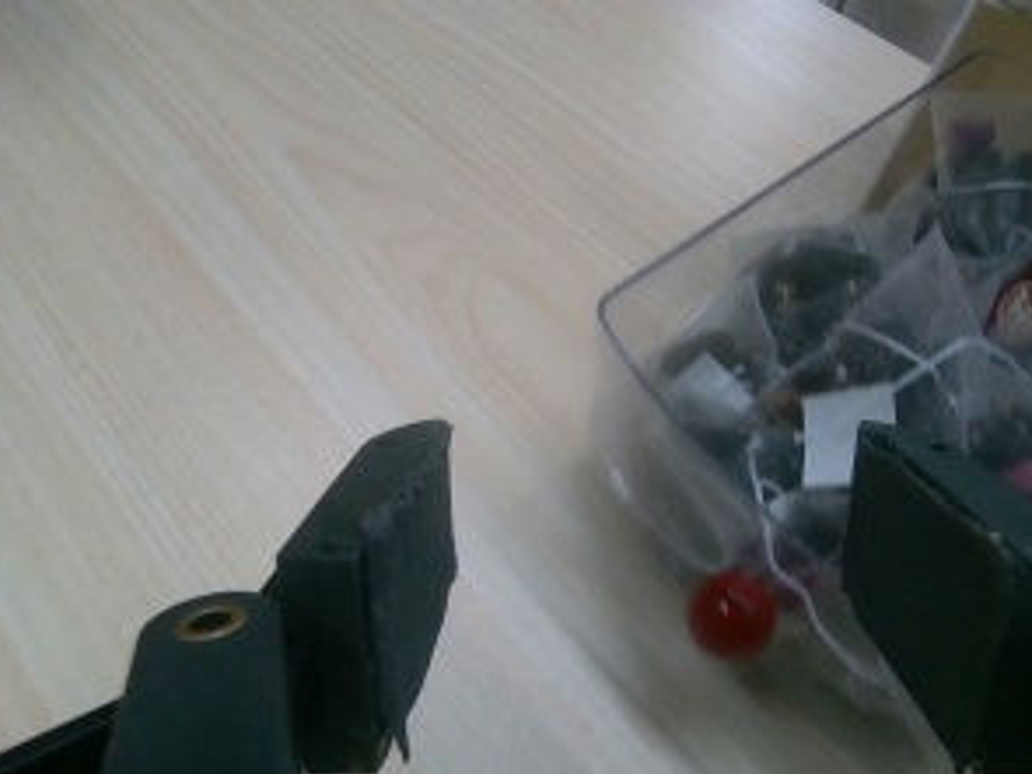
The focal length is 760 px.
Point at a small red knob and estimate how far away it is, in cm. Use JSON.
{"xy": [732, 618], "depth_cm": 14.3}
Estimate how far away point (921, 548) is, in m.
0.081
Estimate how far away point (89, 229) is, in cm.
22.6
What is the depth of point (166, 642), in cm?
6.1
